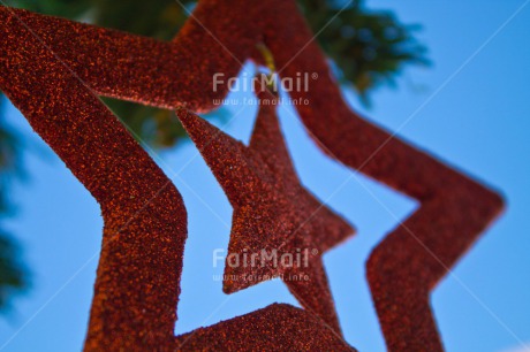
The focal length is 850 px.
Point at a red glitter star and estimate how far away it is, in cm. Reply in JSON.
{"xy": [270, 211], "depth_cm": 15.6}
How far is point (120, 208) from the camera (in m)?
0.142
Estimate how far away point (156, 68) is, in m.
0.162
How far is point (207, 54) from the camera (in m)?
0.173
